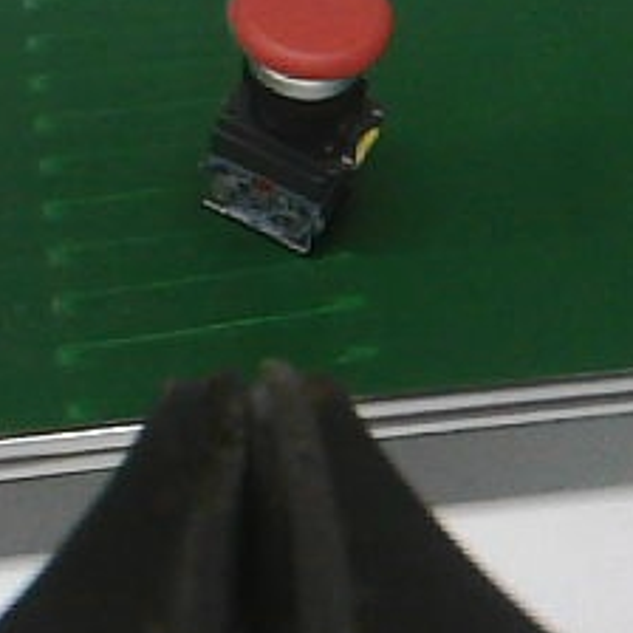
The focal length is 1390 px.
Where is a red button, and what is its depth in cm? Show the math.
Pixel: (309, 15)
Edges: (230, 15), (391, 15)
Span in pixels = 391 - 230 = 161 px
Actual span ≈ 3.7 cm
Distance from the camera = focal length × actual span / span in pixels = 1390 × 3.7 / 161 = 31.9 cm
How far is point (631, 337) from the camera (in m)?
0.359
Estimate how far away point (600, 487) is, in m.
0.412
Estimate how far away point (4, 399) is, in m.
0.333
